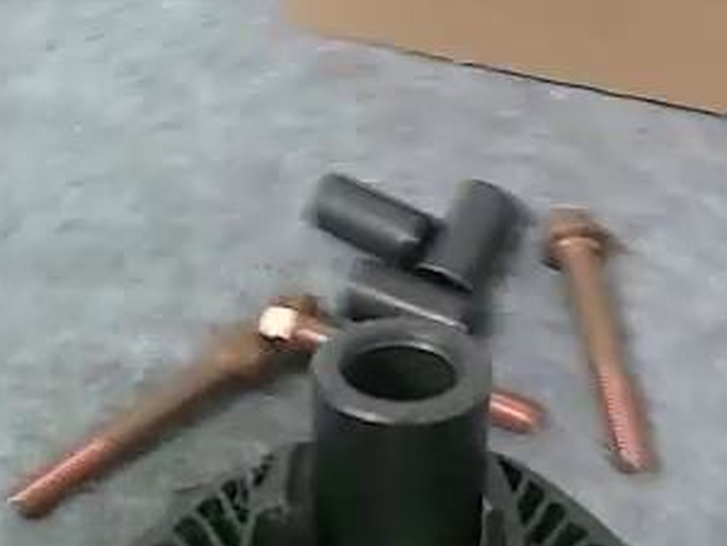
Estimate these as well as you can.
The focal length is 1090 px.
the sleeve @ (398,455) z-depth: 11.4 centimeters
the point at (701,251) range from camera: 30.4 centimeters
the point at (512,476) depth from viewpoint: 12.6 centimeters
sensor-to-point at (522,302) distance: 30.2 centimeters
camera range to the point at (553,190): 32.4 centimeters
